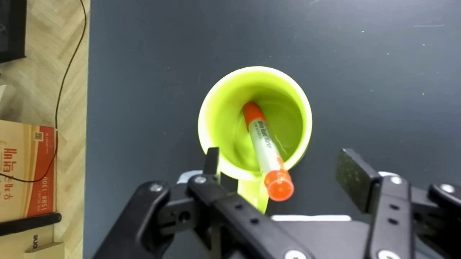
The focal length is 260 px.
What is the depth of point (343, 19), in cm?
28.2
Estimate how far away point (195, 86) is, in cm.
32.1
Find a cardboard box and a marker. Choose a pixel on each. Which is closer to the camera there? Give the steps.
Cardboard box: pixel (25, 172), depth ≈ 116.4 cm
Marker: pixel (264, 144), depth ≈ 19.6 cm
Comparison: 19.6 < 116.4
Answer: marker
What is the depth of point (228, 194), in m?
0.102
